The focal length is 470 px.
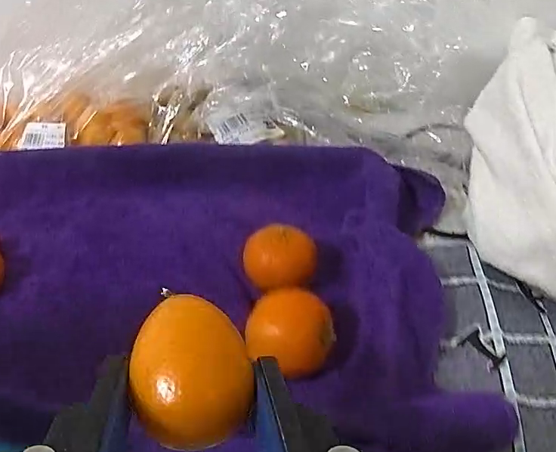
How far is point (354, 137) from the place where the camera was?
0.339m

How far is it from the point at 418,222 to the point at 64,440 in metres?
0.265

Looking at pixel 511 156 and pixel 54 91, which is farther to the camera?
pixel 54 91

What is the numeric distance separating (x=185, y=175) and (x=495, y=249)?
21.1cm

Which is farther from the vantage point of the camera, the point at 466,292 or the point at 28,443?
the point at 466,292

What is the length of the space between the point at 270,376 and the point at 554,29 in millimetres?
476

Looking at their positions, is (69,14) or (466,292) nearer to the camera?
(466,292)

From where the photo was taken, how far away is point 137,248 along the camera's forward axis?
28.8cm

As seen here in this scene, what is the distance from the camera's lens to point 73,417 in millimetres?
82

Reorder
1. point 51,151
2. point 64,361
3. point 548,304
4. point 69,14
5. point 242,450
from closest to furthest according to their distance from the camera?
point 242,450, point 64,361, point 548,304, point 51,151, point 69,14

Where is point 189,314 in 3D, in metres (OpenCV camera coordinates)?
(-0.022, 0.022, 0.113)

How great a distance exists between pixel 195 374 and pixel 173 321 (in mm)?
16

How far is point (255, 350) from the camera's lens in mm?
205

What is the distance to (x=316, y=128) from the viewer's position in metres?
0.332

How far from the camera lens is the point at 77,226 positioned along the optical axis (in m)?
0.307

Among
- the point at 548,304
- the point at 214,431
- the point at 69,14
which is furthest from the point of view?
the point at 69,14

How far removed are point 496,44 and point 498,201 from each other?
238 millimetres

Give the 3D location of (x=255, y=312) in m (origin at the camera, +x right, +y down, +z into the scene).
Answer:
(-0.010, 0.040, 0.212)

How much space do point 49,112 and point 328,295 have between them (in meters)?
0.298

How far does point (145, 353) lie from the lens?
105 millimetres

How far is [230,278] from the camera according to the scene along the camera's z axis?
0.266m

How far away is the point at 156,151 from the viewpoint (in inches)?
12.57

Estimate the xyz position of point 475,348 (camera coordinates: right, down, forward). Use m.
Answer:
(0.107, 0.062, 0.226)
